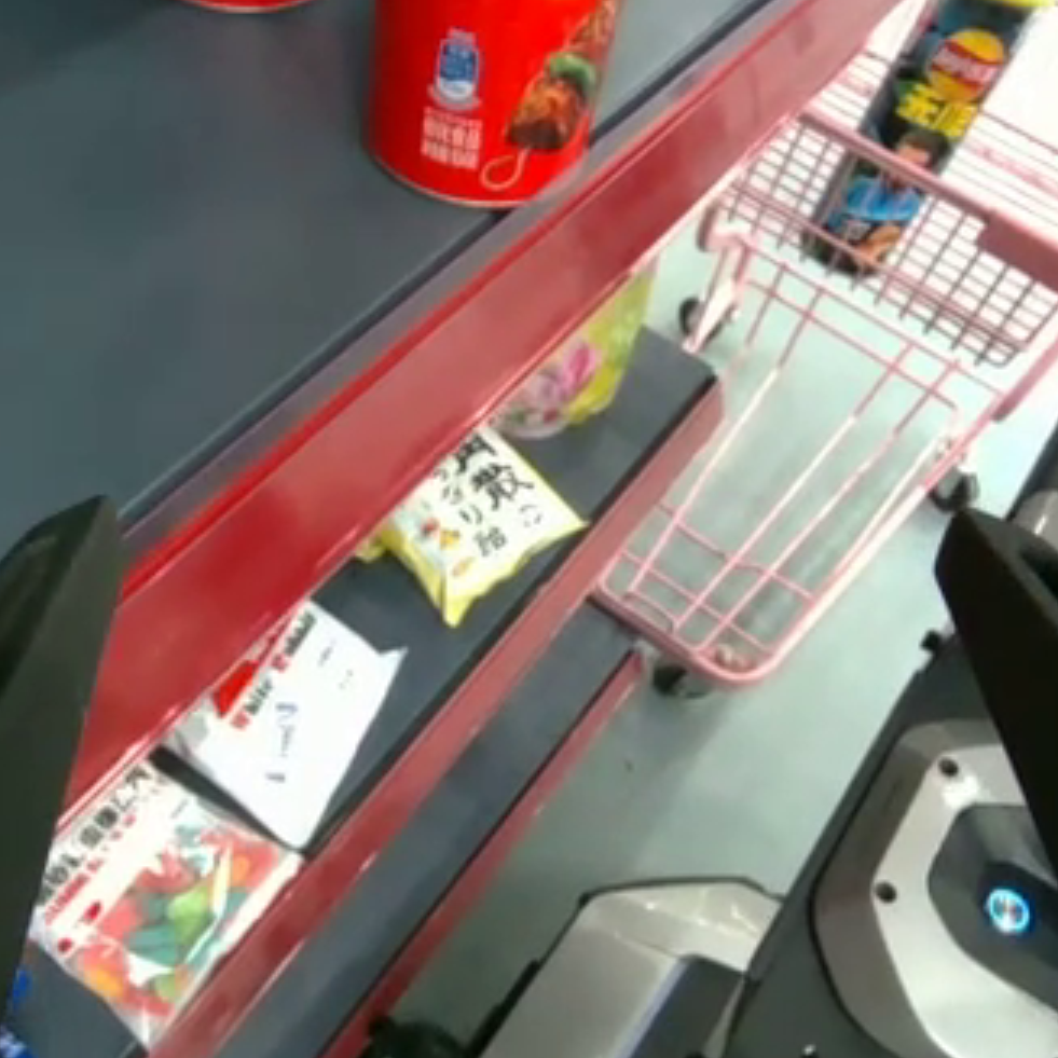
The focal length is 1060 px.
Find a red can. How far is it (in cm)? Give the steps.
Location: (493, 53)
Opposite edges: (373, 97), (596, 97)
Span in the image = 596 - 373 = 223 px
True span ≈ 6.1 cm
Distance from the camera = focal length × true span / span in the image = 1060 × 6.1 / 223 = 29.0 cm
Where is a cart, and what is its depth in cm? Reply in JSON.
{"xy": [1001, 273], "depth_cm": 70.3}
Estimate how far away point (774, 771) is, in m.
1.254
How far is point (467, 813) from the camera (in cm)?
105.6
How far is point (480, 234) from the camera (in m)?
0.293
